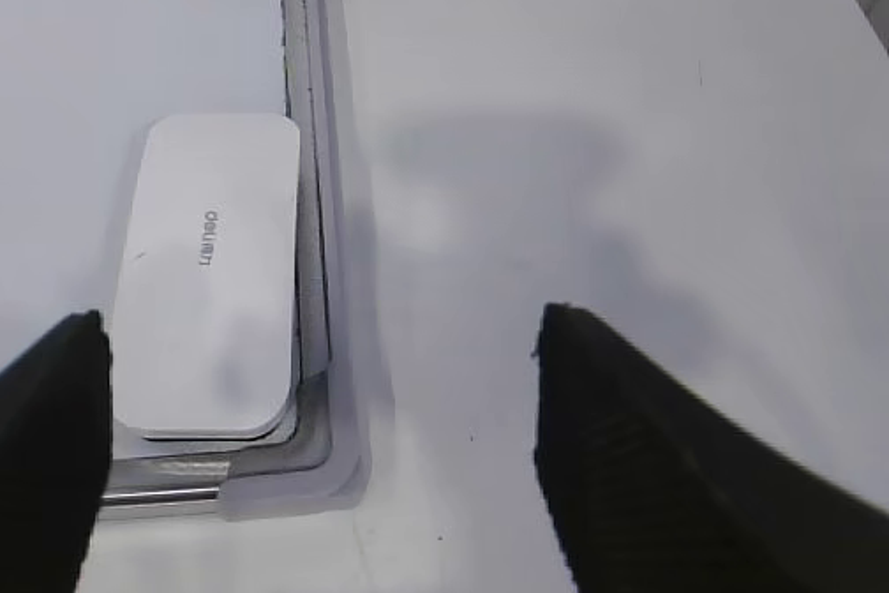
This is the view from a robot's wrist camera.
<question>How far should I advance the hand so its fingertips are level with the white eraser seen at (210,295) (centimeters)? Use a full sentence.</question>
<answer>Measured along the approach axis, the fingertips are short of the white eraser seen at (210,295) by 16.0 cm.</answer>
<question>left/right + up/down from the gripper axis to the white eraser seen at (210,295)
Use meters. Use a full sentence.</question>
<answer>To center the white eraser seen at (210,295) on the tool axis, the gripper moves 0.036 m to the left and 0.087 m down.</answer>
